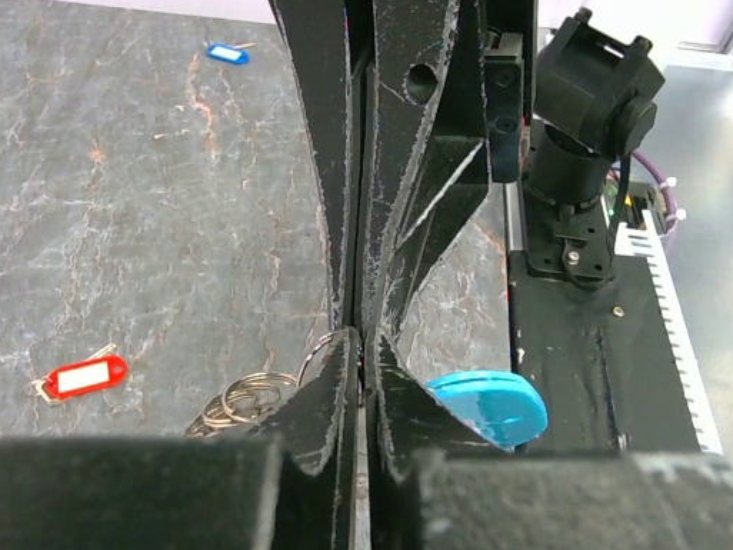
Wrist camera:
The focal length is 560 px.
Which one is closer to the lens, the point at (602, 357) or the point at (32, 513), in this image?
the point at (32, 513)
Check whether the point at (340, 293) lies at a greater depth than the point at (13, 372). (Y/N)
N
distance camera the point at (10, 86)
approx. 0.558 metres
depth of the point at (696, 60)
approx. 0.661 metres
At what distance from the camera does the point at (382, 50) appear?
approx. 0.131 metres
